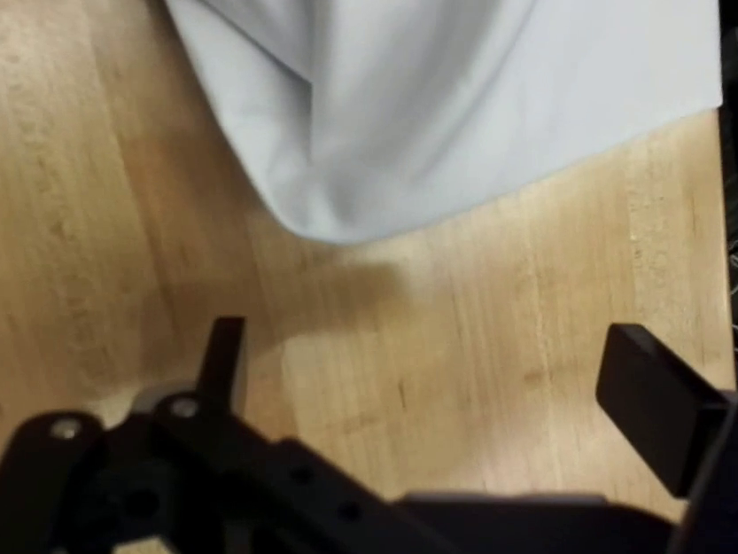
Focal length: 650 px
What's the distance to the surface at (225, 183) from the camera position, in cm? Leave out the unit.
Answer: 17.0
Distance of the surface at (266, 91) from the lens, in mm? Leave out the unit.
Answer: 159
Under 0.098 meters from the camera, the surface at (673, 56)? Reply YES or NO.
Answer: NO
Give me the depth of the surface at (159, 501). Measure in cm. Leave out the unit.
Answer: 11.0
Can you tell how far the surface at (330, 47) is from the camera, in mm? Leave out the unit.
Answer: 150
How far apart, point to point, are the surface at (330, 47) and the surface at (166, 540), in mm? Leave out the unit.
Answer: 109
